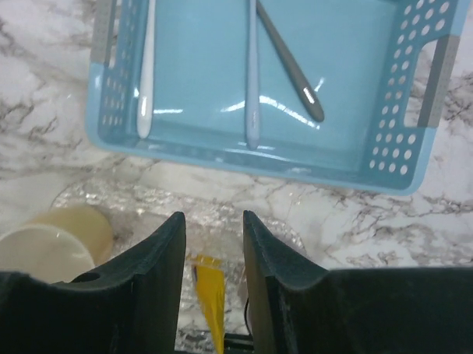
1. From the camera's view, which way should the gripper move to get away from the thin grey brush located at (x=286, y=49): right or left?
left
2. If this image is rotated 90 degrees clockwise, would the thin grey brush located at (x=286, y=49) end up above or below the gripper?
below
